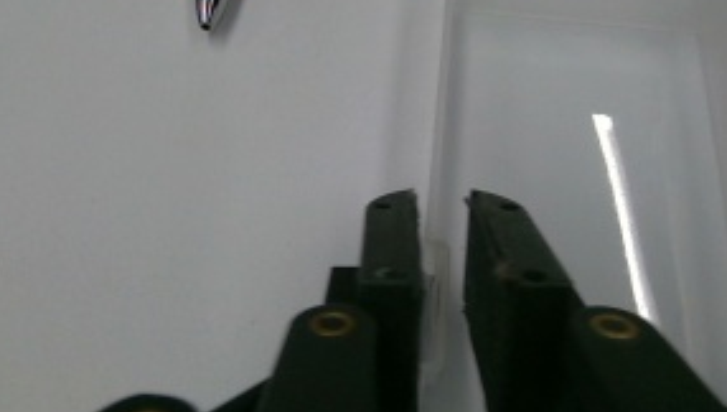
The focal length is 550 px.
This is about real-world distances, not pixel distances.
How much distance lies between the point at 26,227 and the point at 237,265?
0.160 ft

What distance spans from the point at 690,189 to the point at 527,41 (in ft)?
0.18

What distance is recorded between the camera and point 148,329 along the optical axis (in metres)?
0.12

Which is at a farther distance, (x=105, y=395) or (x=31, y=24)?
(x=31, y=24)

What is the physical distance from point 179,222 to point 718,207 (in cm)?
12.3

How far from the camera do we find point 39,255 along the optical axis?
0.12 m

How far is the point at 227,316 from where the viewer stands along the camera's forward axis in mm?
117

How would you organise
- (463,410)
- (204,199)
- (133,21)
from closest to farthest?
(463,410)
(204,199)
(133,21)

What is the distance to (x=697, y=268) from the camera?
0.12 m

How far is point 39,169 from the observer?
0.13 m

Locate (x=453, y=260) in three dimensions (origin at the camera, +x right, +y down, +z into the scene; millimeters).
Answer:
(18, 11, 107)

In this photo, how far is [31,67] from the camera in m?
0.14

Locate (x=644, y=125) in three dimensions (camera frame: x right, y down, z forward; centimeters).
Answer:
(6.9, -2.0, 13.2)

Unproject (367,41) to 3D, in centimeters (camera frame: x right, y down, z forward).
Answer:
(0.1, -4.3, 14.4)

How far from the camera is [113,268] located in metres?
0.12

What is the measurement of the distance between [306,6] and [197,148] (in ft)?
0.16

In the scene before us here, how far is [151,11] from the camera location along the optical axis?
14.9 cm

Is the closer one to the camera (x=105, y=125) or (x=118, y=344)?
(x=118, y=344)

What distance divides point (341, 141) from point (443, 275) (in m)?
0.04

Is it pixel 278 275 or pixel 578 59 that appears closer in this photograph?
pixel 278 275

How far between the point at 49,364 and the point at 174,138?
0.181 ft

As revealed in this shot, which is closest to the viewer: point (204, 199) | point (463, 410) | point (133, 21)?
point (463, 410)

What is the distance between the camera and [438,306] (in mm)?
103
